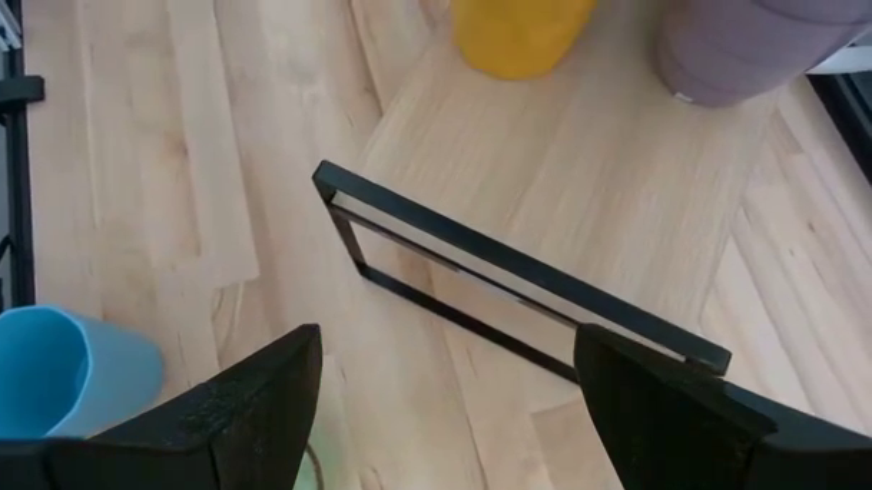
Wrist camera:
alignment move for the blue mug?

11.1in to the left and 5.9in down.

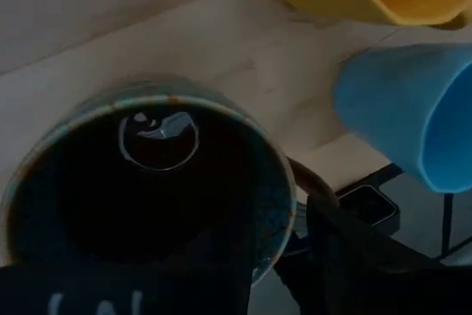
alignment move for the yellow mug?

2.9in to the right and 2.9in up.

